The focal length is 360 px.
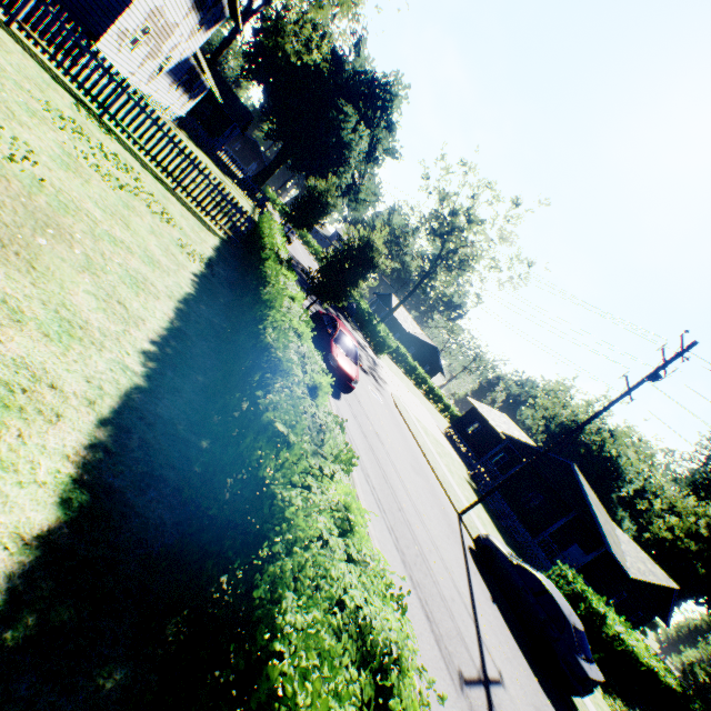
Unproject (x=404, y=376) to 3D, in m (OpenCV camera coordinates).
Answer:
(7.02, 2.92, 50.50)

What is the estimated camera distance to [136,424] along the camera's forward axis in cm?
439

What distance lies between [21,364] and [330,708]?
4.20 meters

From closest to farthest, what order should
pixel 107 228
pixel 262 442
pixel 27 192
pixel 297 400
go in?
pixel 262 442 → pixel 297 400 → pixel 27 192 → pixel 107 228

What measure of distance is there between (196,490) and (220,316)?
5.89 metres

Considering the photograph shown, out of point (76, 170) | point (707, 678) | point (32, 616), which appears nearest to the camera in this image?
point (32, 616)

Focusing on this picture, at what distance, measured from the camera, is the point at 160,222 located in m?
10.3

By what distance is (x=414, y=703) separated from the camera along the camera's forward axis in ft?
7.46

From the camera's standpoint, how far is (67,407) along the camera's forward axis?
12.4 feet

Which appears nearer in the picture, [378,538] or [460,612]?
[378,538]

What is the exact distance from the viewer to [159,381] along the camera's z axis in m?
5.33

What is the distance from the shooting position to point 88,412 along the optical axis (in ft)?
13.0

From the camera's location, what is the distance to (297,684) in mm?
1861

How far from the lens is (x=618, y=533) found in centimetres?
2873

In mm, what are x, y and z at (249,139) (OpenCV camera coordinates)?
(-22513, -45852, 75438)

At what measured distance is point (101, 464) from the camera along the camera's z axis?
3.66m

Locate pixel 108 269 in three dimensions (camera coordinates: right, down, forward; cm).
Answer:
(-440, -153, 632)

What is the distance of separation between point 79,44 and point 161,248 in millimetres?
9531

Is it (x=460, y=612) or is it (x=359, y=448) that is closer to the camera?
(x=460, y=612)

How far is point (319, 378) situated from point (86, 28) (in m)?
19.7

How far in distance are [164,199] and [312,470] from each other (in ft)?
41.7

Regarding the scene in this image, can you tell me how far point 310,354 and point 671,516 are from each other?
76283 millimetres
